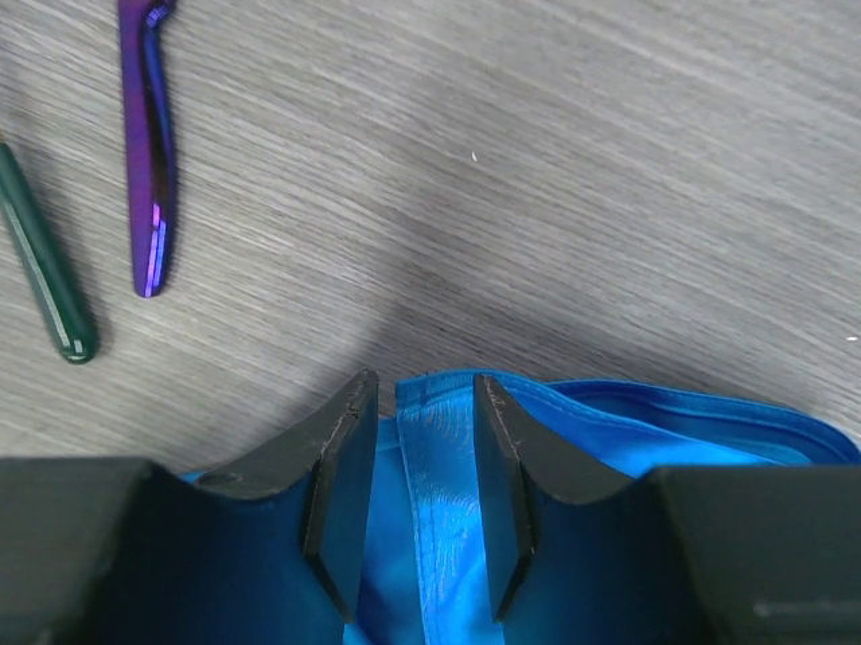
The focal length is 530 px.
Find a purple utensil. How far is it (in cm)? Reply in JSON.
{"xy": [148, 148], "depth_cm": 18.7}
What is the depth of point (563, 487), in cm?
7.1
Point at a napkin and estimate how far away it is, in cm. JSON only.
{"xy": [444, 457], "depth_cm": 17.2}
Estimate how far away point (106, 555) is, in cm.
3.2
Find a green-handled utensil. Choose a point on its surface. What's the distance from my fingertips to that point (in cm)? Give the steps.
Where the fingertips would meet: at (422, 385), depth ~ 14.9 cm
Green-handled utensil: at (47, 289), depth ~ 19.5 cm
Ahead = object depth - fingertip depth = 19.5 - 14.9 = 4.6 cm
Right of the fingertips ~ -14.1 cm
Down from the fingertips ~ -3.0 cm
Total distance = sqrt(ahead**2 + right**2 + down**2) = sqrt(4.6**2 + (-14.1)**2 + (-3.0)**2) = 15.1 cm
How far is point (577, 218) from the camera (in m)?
0.189
